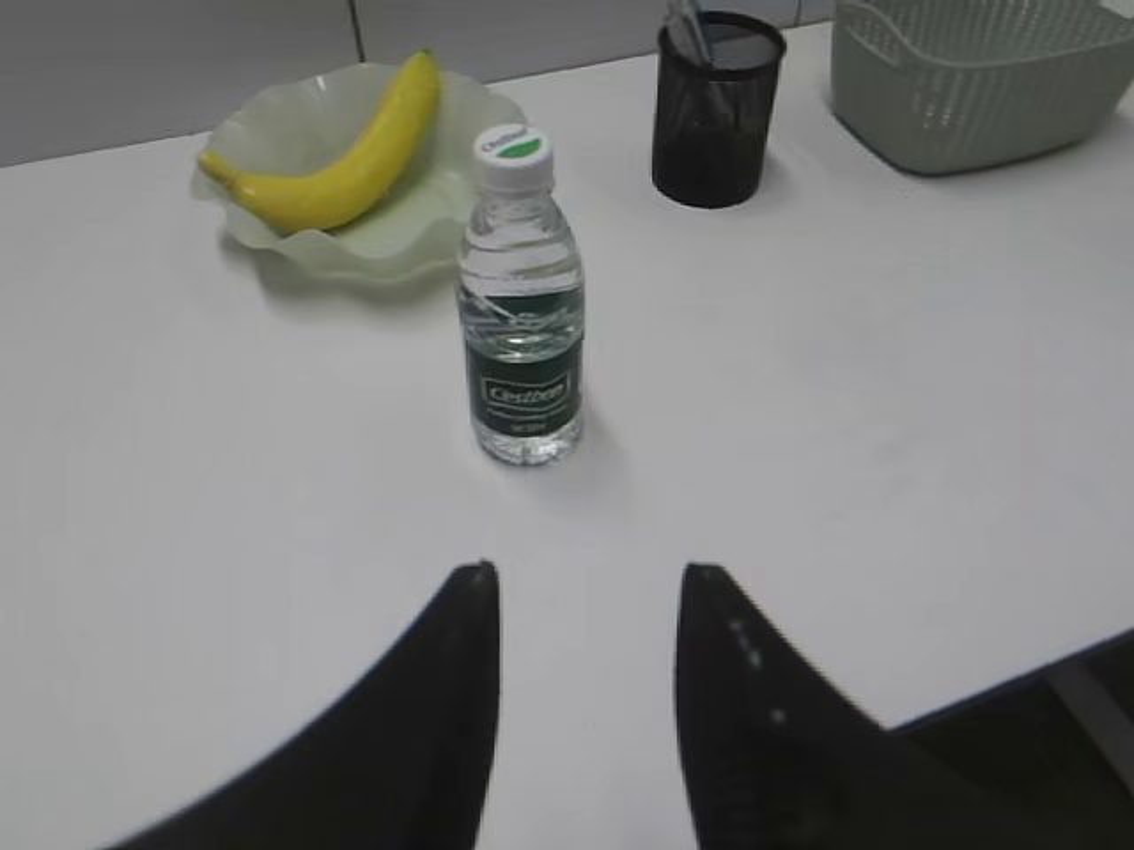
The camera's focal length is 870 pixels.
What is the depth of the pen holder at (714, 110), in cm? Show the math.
Real size: about 7.6 cm
Opposite edges: (655, 106), (772, 113)
Size in pixels = sqrt((772 - 655)^2 + (113 - 106)^2) = 117 px
Depth = focal length * real size / size in pixels = 870 * 7.6 / 117 = 56.5 cm
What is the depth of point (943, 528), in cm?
42.2
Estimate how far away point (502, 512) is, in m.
0.425
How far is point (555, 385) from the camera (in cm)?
40.7
